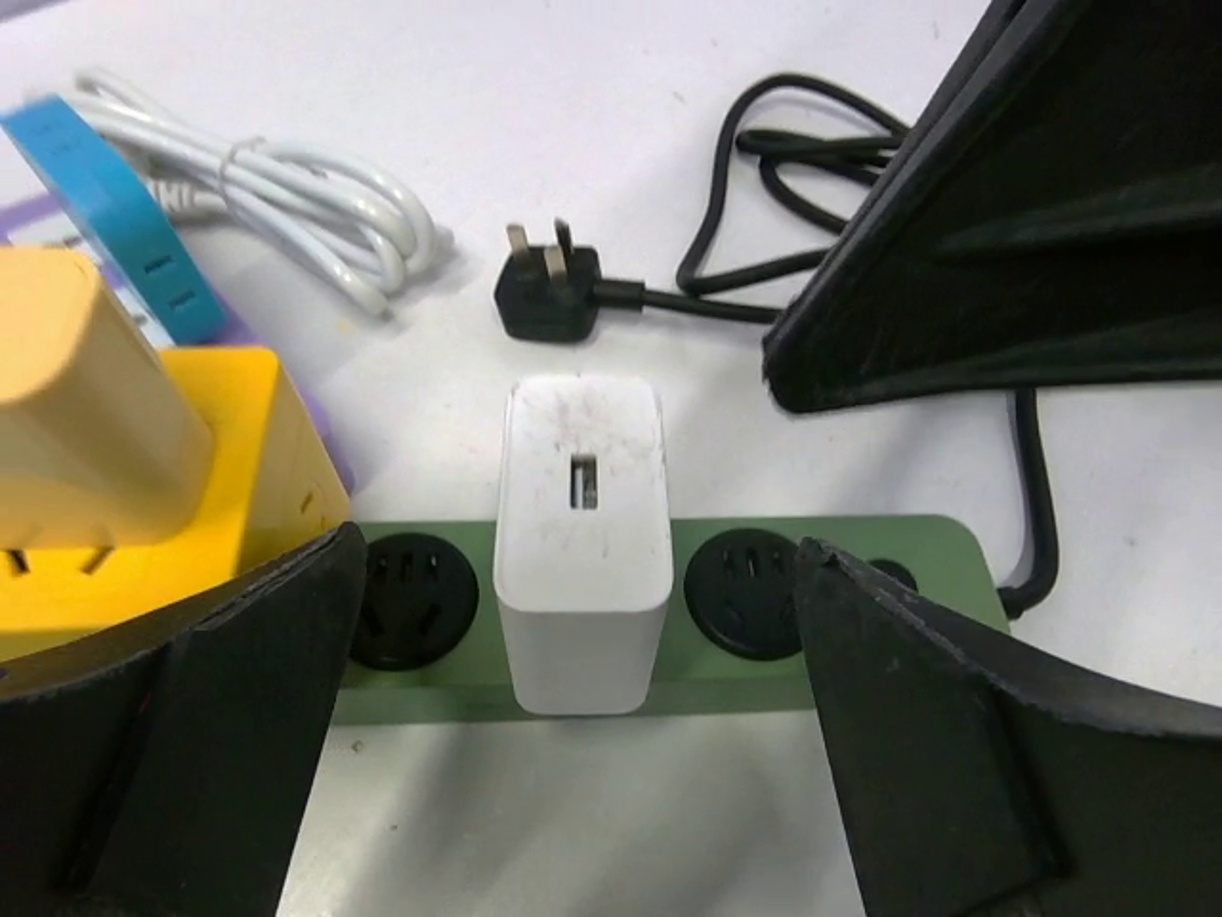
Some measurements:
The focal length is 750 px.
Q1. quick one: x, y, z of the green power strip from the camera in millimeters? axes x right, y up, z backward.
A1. (22, -52, -180)

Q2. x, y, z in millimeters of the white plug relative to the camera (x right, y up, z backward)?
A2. (-4, -18, -130)

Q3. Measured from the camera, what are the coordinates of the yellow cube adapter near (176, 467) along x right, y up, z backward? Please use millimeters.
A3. (-71, -1, -122)

